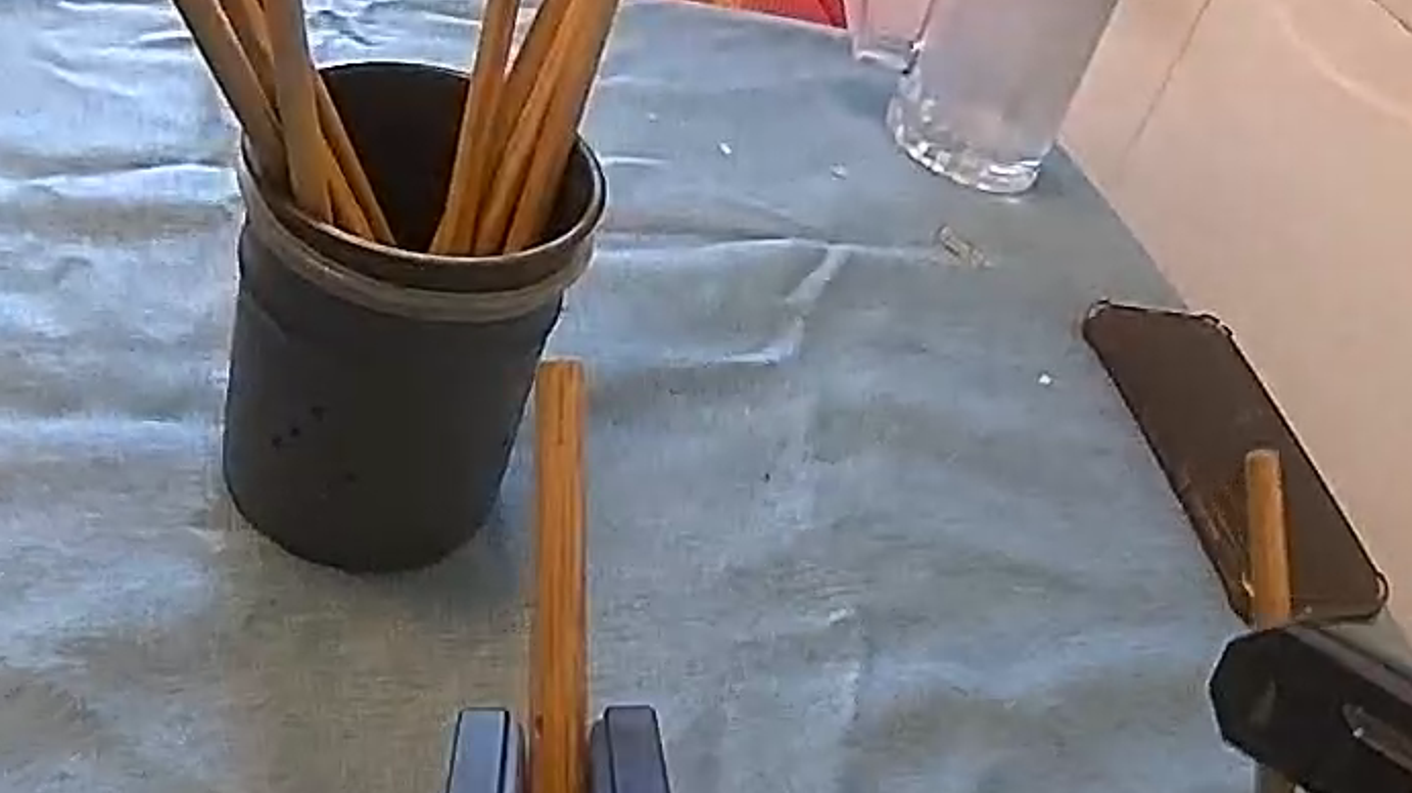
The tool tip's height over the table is 135 millimetres.
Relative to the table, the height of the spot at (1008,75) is 55 millimetres.
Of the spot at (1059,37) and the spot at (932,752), the spot at (932,752) is lower.
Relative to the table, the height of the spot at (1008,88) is 49 millimetres.
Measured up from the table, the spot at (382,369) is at 68 millimetres.
